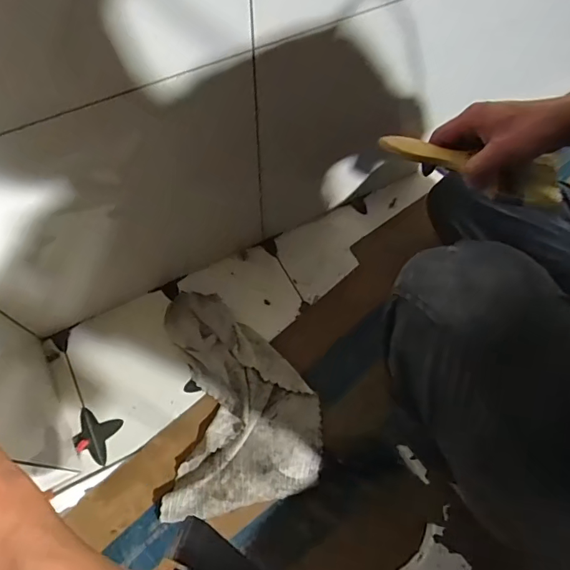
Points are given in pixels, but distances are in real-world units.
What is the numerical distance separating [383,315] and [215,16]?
1.703 ft

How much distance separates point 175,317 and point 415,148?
470 millimetres

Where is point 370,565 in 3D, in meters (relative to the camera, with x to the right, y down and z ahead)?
(0.145, 0.478, 0.759)

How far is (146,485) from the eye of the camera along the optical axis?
669 millimetres

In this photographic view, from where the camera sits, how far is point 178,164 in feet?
2.081

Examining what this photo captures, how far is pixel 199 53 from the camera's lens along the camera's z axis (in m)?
0.465

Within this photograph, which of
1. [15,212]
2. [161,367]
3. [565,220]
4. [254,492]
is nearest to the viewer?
[15,212]

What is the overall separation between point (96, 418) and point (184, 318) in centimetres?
20.6

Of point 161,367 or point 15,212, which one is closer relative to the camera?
point 15,212

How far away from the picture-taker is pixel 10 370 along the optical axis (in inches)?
27.05

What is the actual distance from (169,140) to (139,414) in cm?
42.0

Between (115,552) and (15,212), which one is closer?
(15,212)

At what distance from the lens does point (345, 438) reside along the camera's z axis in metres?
0.726

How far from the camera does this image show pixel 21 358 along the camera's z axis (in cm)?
69.9

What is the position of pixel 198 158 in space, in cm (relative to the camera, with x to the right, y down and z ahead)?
(-12.2, -17.8, 62.8)

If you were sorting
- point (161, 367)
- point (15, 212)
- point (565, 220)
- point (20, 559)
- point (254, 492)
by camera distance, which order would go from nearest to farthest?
point (20, 559) < point (15, 212) < point (565, 220) < point (254, 492) < point (161, 367)

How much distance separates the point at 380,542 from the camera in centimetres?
78.1

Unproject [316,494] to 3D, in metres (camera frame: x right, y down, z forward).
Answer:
(0.050, 0.336, 0.715)

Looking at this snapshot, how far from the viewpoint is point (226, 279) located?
0.815 metres

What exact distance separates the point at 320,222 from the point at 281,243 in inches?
3.45

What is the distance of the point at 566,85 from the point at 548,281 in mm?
883

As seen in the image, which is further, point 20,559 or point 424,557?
point 424,557

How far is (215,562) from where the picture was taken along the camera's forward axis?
0.300 meters
